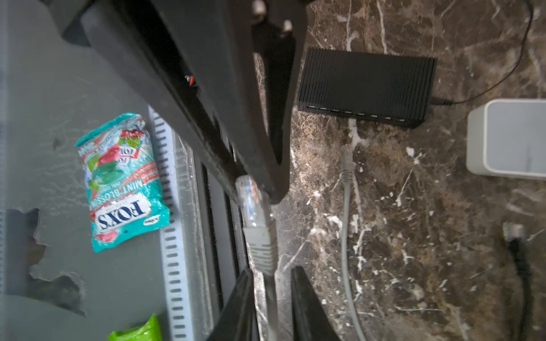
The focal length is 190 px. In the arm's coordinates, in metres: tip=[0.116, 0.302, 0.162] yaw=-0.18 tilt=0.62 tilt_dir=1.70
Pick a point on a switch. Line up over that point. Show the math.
Switch: pixel (366, 85)
Where the gripper would land: (270, 277)
Error right in the picture: about 0.083 m
Error up in the picture: about 0.151 m
Picture right, in the arm's axes = (cos(yaw), sin(yaw)) = (cos(-0.18), sin(-0.18)) = (0.984, -0.179)
Picture up, in the arm's axes = (-sin(yaw), cos(yaw)) = (0.179, 0.984)
Move = error right * picture right + error up * picture up = 0.083 * (0.984, -0.179) + 0.151 * (0.179, 0.984) = (0.109, 0.134) m
Goal = tip + move = (0.116, 0.302) + (0.109, 0.134) = (0.225, 0.436) m
Distance to move = sqrt(0.109^2 + 0.134^2) = 0.173 m
Lined up before the move (within 0.02 m)? 0.173 >= 0.02, so no
